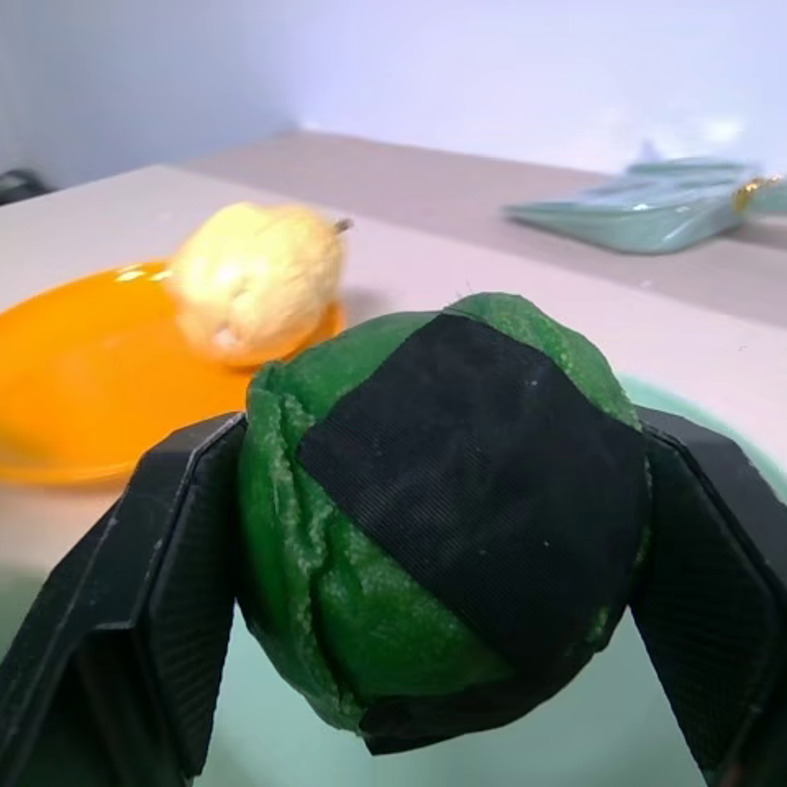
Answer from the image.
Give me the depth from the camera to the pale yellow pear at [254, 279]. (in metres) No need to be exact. 0.28
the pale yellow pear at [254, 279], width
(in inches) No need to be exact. 3
